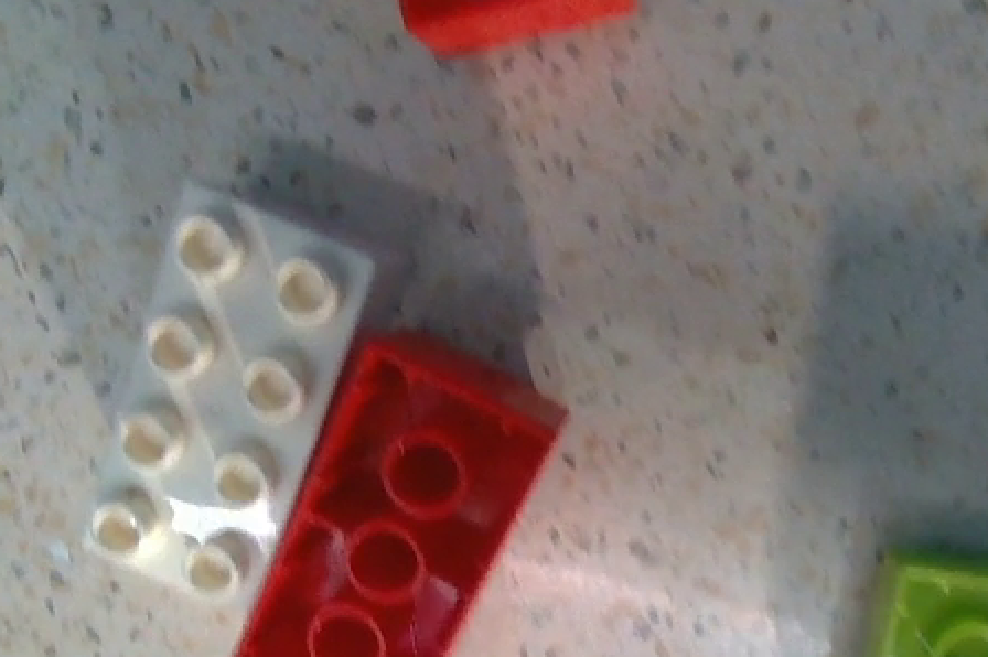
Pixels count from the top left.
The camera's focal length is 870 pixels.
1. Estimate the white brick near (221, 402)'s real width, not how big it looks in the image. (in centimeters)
3.1 cm
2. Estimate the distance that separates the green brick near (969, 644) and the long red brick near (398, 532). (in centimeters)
9.6 cm
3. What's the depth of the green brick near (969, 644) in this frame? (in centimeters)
14.4 cm
